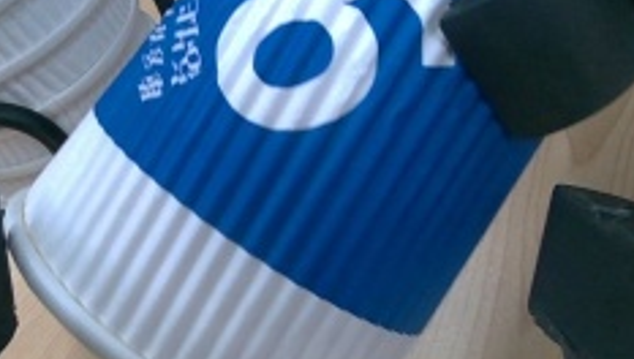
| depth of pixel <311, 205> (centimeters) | 6.9 |
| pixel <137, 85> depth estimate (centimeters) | 8.7 |
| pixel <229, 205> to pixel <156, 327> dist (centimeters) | 2.0 |
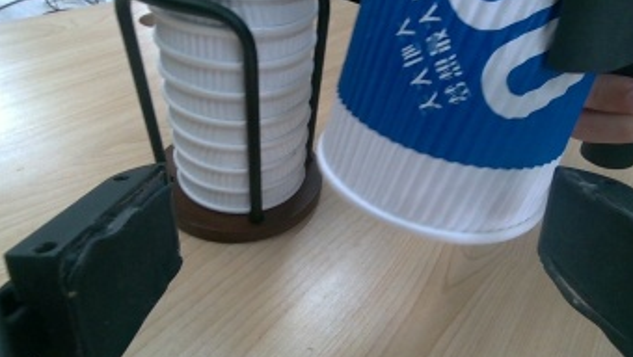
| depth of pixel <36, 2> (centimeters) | 200.3 |
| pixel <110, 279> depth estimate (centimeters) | 7.3 |
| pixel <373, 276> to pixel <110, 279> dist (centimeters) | 17.2 |
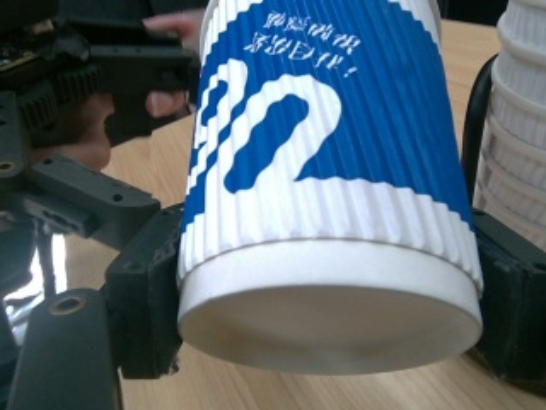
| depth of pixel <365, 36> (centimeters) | 7.1 |
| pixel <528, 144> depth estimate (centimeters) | 11.8 |
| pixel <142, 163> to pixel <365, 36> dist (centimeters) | 38.9 |
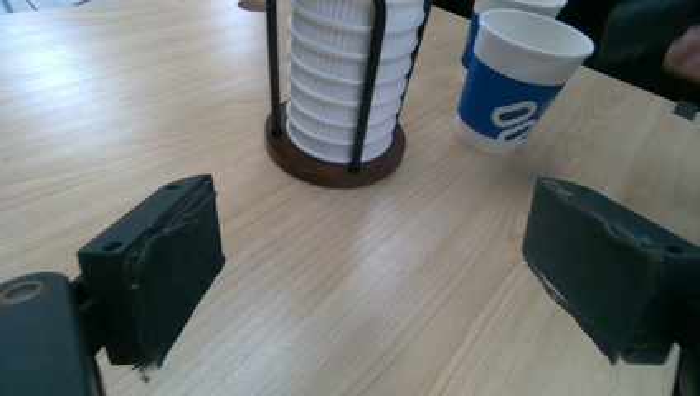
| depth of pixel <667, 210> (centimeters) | 28.6 |
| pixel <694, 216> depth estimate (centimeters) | 28.5 |
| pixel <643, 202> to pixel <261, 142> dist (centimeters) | 30.8 |
